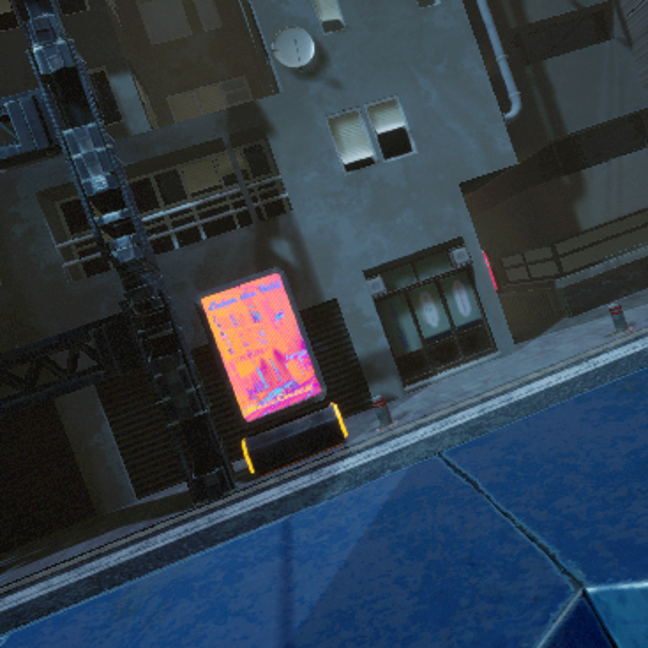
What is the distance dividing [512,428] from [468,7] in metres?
14.9

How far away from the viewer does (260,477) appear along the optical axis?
33.4 ft

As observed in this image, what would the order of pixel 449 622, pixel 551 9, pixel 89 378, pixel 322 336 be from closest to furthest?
1. pixel 449 622
2. pixel 89 378
3. pixel 322 336
4. pixel 551 9

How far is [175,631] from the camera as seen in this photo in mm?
1308

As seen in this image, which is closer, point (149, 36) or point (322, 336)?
point (322, 336)

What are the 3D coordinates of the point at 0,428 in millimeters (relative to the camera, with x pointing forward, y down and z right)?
(11902, 1999, -6225)

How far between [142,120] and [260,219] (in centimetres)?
356

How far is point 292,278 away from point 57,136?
4878 millimetres

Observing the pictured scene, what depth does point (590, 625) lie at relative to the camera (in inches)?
33.3

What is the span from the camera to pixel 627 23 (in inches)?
539

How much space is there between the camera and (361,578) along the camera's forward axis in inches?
47.4

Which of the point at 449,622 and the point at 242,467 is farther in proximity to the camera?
the point at 242,467

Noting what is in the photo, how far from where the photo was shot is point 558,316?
14.7 meters

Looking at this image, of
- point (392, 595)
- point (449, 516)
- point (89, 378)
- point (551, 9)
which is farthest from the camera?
point (551, 9)

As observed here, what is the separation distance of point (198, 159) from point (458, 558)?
12785 mm

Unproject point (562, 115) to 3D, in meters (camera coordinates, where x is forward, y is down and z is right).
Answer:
(13.86, -5.42, 6.22)

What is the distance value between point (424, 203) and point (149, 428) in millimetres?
7455

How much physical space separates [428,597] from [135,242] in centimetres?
952

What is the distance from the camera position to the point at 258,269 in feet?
39.4

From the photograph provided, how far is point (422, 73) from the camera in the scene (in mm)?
12128

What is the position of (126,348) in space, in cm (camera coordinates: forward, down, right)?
(1003, 39, -329)

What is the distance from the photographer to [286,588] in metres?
1.29
